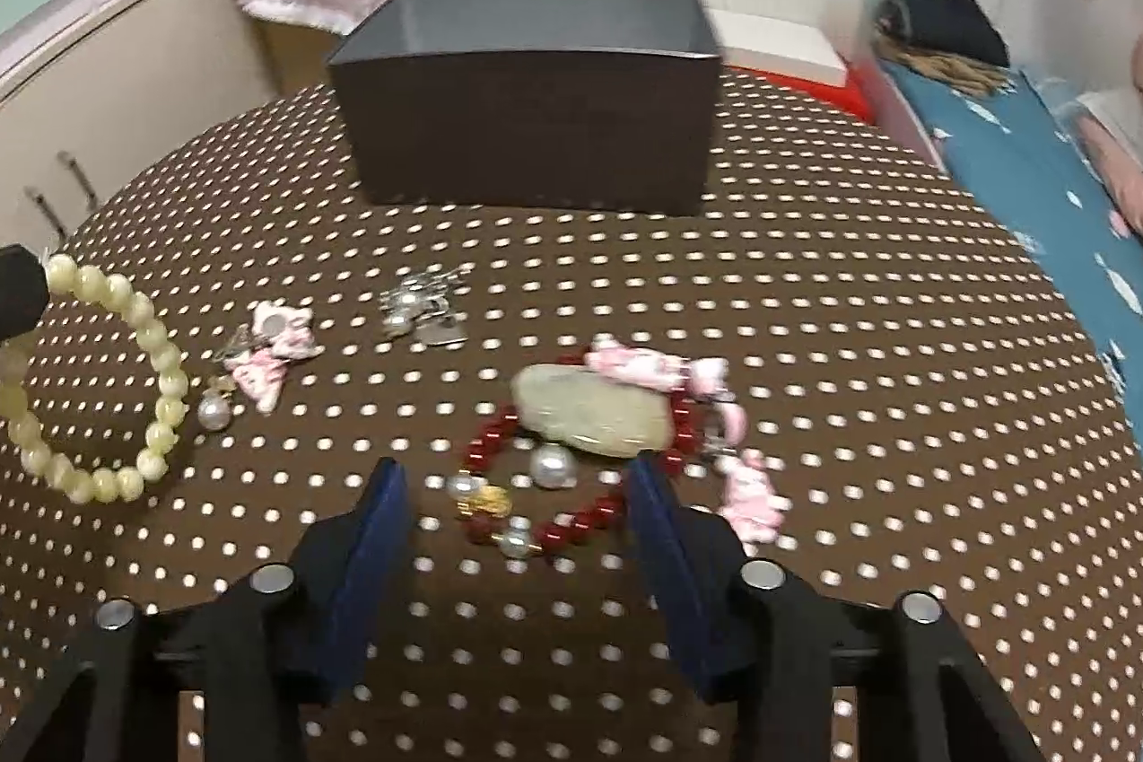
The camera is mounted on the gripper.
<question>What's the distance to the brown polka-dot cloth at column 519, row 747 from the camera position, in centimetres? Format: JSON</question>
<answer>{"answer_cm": 10.3}</answer>
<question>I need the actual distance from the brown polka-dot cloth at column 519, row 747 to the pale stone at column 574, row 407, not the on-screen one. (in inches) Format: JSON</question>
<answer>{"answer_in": 3.5}</answer>
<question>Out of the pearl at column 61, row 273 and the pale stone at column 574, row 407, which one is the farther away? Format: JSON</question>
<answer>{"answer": "pale stone"}</answer>
